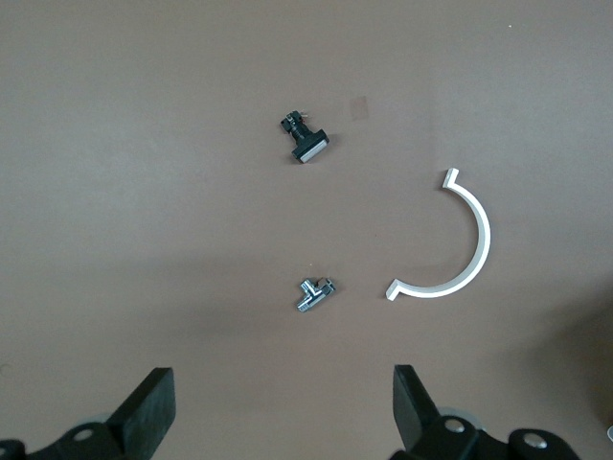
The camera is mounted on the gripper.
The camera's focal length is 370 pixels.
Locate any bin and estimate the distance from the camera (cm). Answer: no bin in this image
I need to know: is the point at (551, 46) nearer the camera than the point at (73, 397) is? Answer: yes
